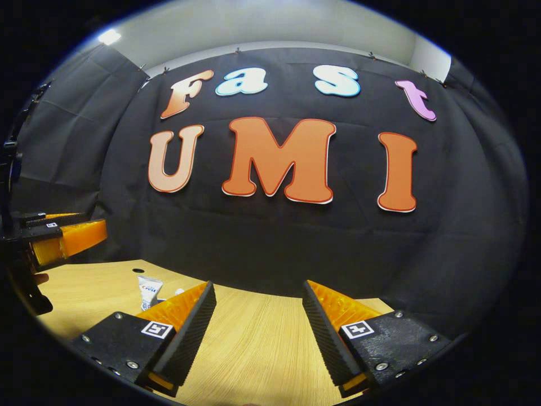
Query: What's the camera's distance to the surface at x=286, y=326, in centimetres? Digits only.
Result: 35.6
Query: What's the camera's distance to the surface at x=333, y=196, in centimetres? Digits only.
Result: 47.1
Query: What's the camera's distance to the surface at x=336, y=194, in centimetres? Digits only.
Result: 46.9
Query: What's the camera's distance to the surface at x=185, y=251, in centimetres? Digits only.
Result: 60.6
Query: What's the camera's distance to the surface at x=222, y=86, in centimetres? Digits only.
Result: 59.0
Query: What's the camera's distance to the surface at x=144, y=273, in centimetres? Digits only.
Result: 55.4
